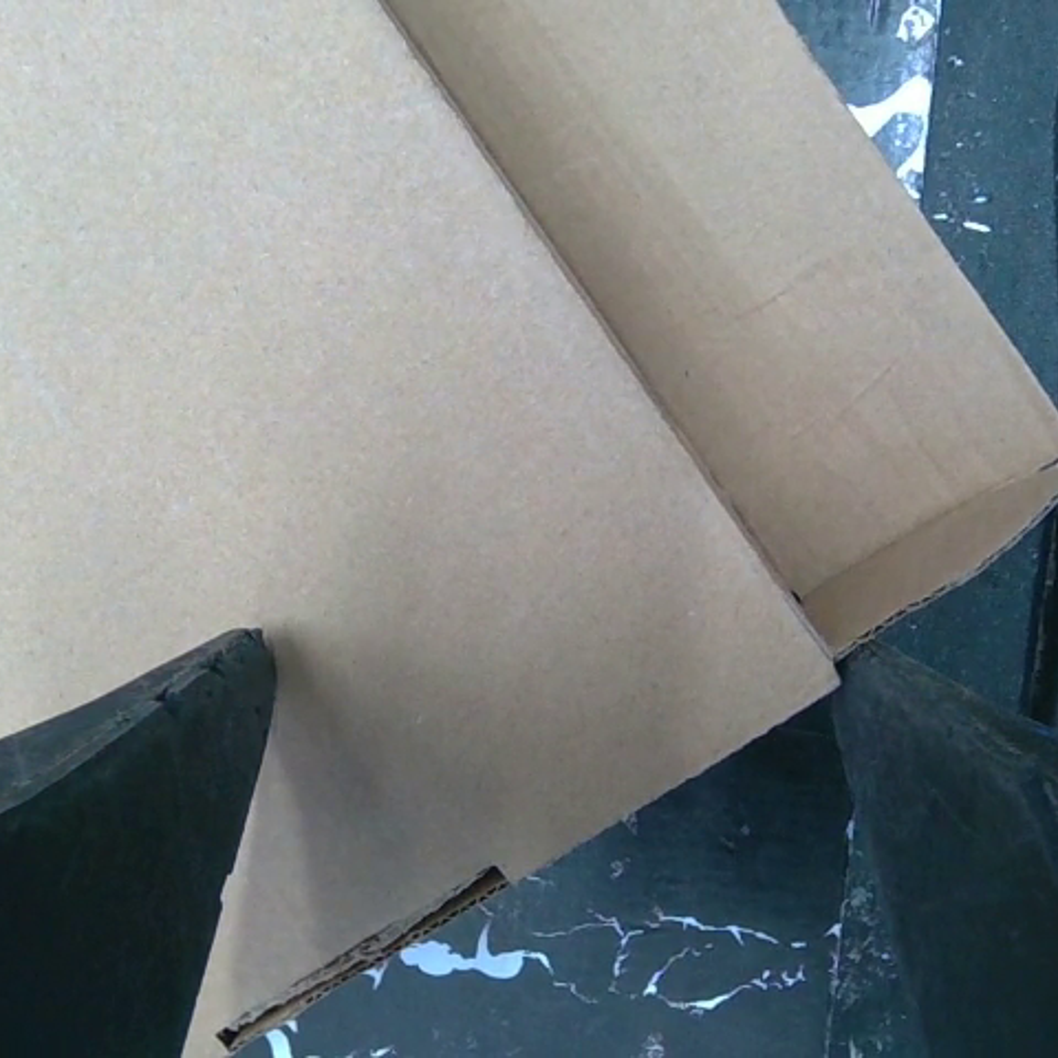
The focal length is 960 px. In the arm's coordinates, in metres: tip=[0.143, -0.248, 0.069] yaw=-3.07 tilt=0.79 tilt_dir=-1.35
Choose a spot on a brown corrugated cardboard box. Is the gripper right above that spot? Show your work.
Brown corrugated cardboard box: at (137, 369)
Where the gripper would land: (549, 651)
Error right in the image ≈ -0.062 m
Error up in the image ≈ 0.044 m
Image right, in the arm's axes = (cos(yaw), sin(yaw)) = (cos(-3.07), sin(-3.07)) = (-0.997, -0.072)
Image up, in the arm's axes = (-sin(yaw), cos(yaw)) = (0.072, -0.997)
Move = error right × image right + error up × image up = -0.062 × (-0.997, -0.072) + 0.044 × (0.072, -0.997) = (0.065, -0.039) m
New position = tip + move = (0.143, -0.248) + (0.065, -0.039) = (0.208, -0.287) m
Distance to move = √(0.065² + (-0.039)²) = 0.076 m
Lined up (within 0.02 m)? 0.076 ≥ 0.02, so no
